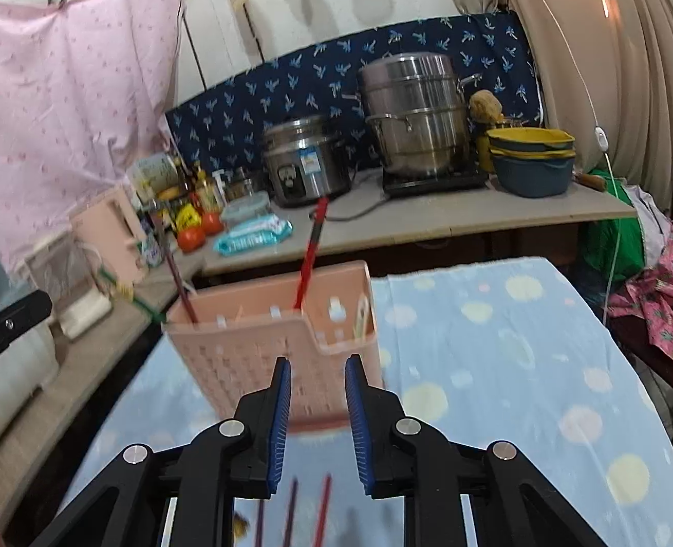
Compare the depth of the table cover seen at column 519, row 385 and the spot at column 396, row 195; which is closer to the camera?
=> the table cover seen at column 519, row 385
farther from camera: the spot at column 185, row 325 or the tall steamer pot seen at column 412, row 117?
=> the tall steamer pot seen at column 412, row 117
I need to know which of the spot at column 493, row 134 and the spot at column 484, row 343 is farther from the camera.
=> the spot at column 493, row 134
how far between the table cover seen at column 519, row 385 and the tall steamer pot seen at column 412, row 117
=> 25.0 inches
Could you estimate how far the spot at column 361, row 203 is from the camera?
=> 33.1 inches
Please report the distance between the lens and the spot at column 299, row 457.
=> 10.5 inches
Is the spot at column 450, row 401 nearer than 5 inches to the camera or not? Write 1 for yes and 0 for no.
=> 0
